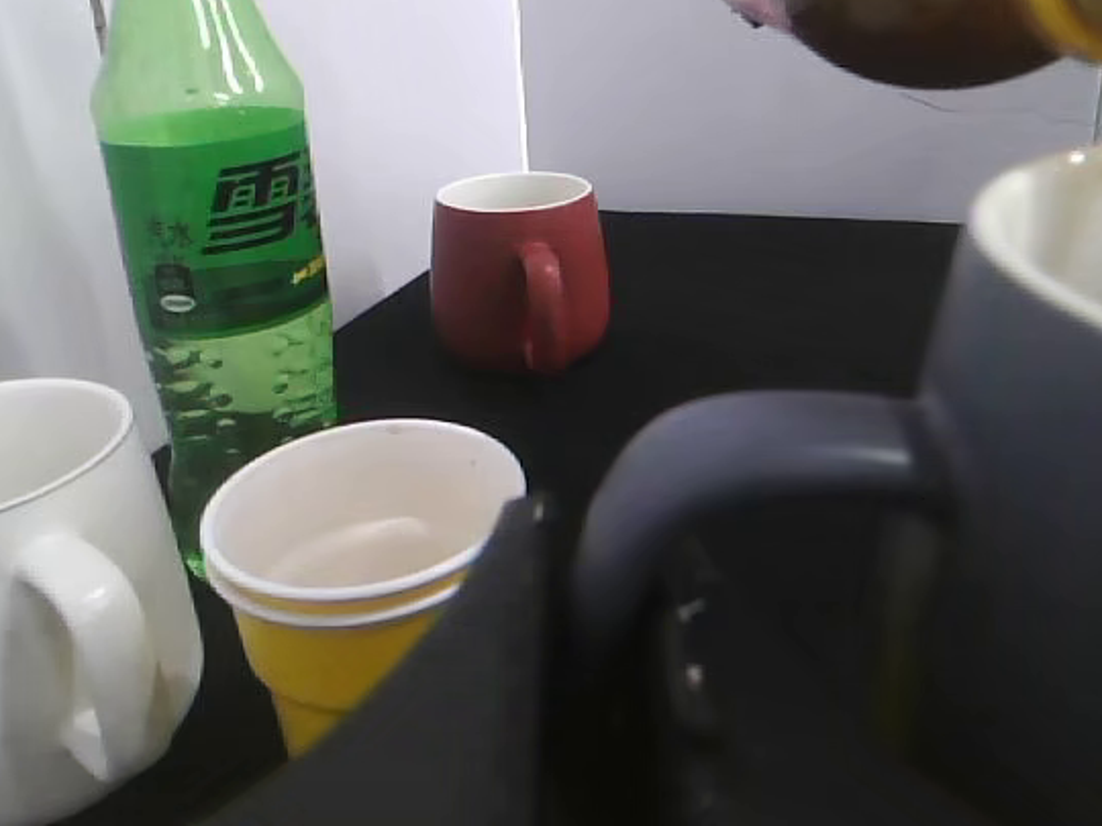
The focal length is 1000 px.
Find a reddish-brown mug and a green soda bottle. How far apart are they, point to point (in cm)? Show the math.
Reddish-brown mug: at (515, 274), depth ≈ 46.1 cm
Green soda bottle: at (221, 194), depth ≈ 29.4 cm
Gap in the image plane ≈ 7.9 cm
Depth gap = 46.1 - 29.4 = 16.7 cm
Total distance = sqrt(gap in the image plane^2 + depth gap^2) = sqrt(7.9^2 + 16.7^2) = 18.5 cm
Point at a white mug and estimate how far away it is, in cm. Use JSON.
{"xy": [25, 584], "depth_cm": 24.1}
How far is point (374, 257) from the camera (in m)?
0.591
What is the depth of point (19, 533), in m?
0.240
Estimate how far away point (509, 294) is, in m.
0.465
